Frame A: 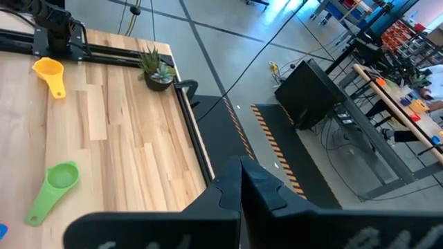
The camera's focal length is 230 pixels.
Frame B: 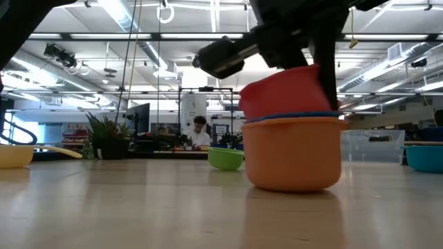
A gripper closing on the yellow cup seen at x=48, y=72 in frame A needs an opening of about 6 centimeters.
